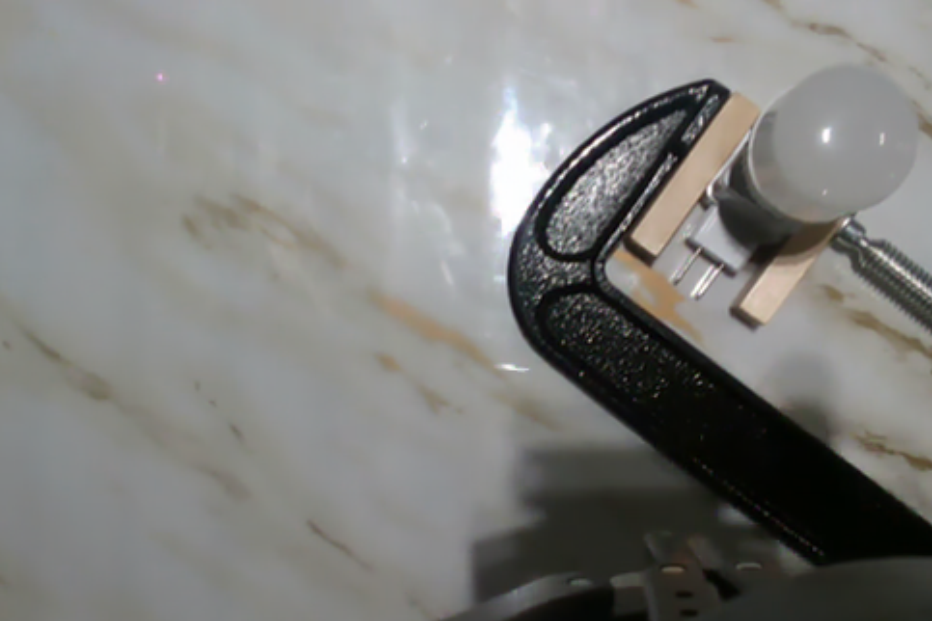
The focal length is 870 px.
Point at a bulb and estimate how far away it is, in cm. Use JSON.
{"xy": [832, 147], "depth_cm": 28.8}
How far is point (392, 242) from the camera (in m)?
0.398
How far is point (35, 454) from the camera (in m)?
0.401
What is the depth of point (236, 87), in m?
0.394
